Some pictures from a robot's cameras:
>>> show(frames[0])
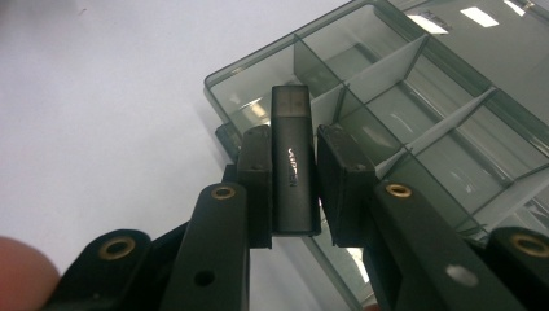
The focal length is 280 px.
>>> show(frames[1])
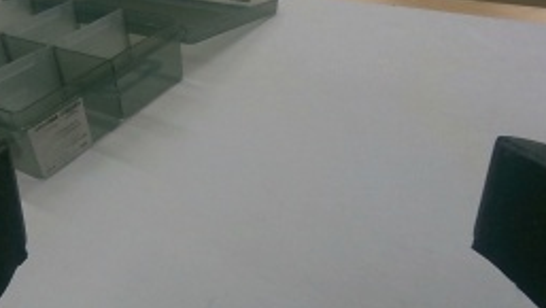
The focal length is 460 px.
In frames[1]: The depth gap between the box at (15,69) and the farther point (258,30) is 13 cm.
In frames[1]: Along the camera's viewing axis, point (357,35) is 37 cm out.
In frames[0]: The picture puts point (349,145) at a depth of 9 cm.
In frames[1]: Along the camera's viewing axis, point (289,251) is 19 cm out.
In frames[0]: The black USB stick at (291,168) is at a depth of 10 cm.
